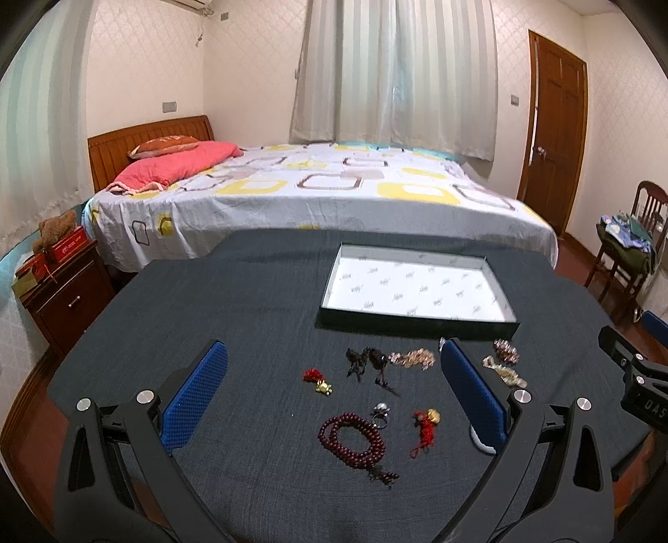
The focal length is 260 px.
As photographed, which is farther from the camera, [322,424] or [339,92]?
[339,92]

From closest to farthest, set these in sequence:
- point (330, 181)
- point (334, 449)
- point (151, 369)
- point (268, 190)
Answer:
point (334, 449), point (151, 369), point (268, 190), point (330, 181)

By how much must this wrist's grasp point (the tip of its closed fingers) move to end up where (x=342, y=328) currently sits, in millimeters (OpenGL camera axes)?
(12, -53, -247)

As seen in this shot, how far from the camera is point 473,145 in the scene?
1666 millimetres

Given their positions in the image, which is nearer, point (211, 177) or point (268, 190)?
point (268, 190)

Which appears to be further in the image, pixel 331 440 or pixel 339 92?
pixel 339 92

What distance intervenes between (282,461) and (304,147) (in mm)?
1921

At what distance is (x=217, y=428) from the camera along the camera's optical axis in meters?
0.23

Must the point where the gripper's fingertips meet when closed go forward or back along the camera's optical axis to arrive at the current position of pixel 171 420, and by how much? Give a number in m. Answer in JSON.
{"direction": "back", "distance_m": 0.071}

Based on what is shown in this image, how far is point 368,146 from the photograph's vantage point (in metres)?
1.81

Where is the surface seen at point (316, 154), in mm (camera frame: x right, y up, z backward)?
(-111, 707, -1467)

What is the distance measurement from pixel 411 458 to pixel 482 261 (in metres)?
0.43

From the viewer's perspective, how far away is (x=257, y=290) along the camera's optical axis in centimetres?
45.2

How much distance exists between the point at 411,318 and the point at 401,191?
0.52m

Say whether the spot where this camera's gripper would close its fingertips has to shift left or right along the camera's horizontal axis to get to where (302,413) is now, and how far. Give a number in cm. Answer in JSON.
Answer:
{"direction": "left", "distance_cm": 3.6}

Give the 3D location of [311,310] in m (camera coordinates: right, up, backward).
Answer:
(-0.037, -0.065, -0.411)

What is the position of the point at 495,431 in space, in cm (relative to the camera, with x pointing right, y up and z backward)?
(5.0, -5.0, -5.7)

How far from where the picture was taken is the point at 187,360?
31.1cm

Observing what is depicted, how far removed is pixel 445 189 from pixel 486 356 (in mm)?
654

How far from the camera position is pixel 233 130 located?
1912mm

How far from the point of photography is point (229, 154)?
149.1 cm

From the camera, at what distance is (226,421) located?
0.24 m

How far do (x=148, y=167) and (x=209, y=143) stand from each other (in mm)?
528

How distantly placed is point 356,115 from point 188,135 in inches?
53.24

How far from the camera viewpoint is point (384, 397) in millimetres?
279

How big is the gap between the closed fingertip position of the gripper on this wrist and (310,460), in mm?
183

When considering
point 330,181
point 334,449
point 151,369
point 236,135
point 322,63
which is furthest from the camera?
point 236,135
